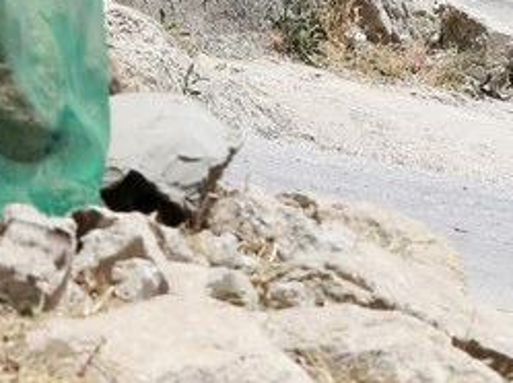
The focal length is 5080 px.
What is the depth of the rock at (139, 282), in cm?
889.1
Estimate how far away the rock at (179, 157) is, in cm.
999.7
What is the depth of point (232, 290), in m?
9.223
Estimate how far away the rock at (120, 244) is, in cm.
906.6
